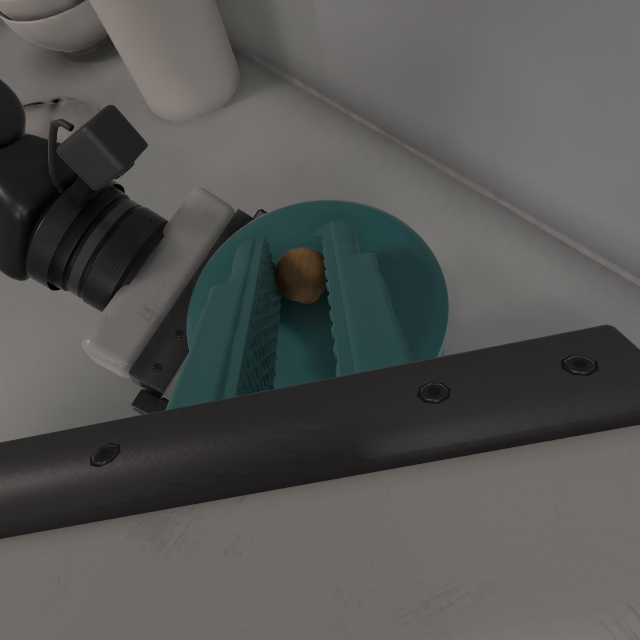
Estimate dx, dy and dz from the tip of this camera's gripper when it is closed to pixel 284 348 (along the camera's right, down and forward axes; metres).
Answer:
(-0.006, 0.034, -0.003)

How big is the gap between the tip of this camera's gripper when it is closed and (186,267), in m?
0.099

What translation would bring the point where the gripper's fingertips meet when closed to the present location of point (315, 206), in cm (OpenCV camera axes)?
(0.6, -2.7, 2.9)

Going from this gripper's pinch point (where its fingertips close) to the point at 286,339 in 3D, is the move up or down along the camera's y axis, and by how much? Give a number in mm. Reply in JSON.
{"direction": "down", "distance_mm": 31}

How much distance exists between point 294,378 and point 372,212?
0.082 metres

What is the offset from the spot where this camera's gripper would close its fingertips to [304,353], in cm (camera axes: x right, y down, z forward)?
(0.2, 3.6, -0.5)

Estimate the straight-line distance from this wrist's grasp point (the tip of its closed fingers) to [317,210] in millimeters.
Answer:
38

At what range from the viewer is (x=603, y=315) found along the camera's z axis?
345 mm

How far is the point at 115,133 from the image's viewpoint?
0.196 metres

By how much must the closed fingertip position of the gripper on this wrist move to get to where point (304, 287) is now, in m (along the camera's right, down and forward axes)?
(0.002, 0.012, -0.014)

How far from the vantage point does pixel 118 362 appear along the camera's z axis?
0.238 metres

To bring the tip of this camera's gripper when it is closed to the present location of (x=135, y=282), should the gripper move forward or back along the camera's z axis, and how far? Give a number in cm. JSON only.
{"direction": "forward", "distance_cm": 6.4}

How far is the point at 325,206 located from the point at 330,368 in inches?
3.07

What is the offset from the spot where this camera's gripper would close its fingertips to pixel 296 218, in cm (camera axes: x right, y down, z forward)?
(-0.3, -2.2, 2.7)

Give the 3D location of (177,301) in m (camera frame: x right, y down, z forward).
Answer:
(-0.076, -0.010, 0.254)

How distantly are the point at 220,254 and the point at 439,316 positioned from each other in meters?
0.098

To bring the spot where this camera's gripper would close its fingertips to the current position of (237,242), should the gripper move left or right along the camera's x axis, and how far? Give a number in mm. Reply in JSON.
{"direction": "left", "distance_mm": 29}

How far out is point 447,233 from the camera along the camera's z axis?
1.308ft

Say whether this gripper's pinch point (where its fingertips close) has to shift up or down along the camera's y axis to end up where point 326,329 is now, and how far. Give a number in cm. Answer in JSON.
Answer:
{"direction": "down", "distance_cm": 2.7}

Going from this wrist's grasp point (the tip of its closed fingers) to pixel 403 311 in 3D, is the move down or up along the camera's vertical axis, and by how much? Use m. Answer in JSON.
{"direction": "down", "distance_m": 0.020}
